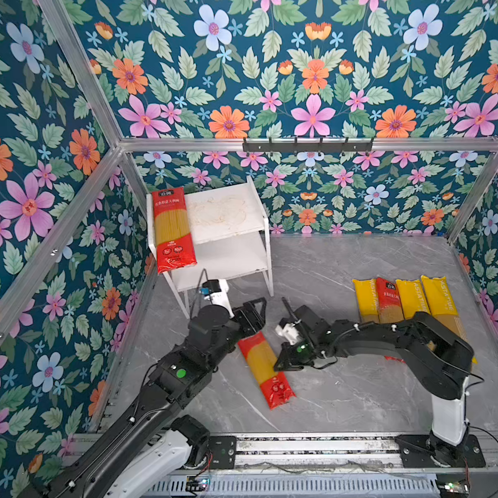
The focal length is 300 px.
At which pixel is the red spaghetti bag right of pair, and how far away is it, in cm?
(174, 243), 72.1 cm
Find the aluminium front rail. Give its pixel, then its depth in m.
(381, 452), 0.765 m
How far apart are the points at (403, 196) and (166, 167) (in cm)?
84.8
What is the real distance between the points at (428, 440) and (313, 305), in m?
0.492
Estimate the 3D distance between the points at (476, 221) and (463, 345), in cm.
76.3
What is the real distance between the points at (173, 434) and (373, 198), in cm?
96.0
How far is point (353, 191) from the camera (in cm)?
111.0
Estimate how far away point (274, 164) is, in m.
1.029
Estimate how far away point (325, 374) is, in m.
0.890
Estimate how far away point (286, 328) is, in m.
0.864
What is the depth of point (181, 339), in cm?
96.1
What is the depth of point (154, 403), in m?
0.483
